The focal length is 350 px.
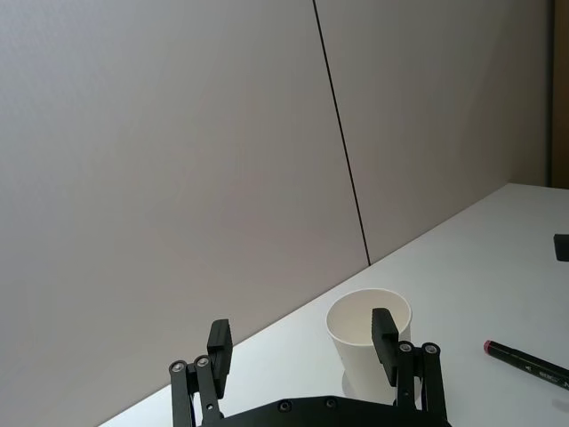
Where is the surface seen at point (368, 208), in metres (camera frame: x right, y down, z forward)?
(0.146, 0.001, 0.623)

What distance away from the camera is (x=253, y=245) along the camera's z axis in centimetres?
52.9

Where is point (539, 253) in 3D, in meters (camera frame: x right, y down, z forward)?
(0.417, 0.074, 0.571)

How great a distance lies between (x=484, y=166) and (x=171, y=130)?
64.8 centimetres

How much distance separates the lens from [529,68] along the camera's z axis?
73.7 cm

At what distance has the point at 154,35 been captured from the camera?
0.412 meters

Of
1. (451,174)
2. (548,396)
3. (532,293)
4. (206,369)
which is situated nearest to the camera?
(206,369)

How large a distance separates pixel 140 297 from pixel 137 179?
0.519 feet

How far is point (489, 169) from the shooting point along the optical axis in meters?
0.758

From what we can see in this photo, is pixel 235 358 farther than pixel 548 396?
Yes

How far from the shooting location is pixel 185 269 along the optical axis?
0.486 metres

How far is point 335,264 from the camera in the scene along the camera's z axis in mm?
613

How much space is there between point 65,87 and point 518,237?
722 millimetres

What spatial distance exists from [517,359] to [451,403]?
0.290 ft

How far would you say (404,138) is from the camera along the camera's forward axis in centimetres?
62.9

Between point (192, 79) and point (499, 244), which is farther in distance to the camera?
point (499, 244)

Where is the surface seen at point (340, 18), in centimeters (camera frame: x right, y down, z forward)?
(8.2, -28.5, 52.1)

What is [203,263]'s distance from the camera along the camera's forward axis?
497mm

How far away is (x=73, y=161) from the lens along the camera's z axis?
39.7 centimetres

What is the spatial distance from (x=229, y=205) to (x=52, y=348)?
0.280 m

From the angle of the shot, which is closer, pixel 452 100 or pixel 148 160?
pixel 148 160

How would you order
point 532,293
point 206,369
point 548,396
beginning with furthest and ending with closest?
1. point 532,293
2. point 548,396
3. point 206,369

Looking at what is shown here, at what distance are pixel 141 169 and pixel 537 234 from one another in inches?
25.99
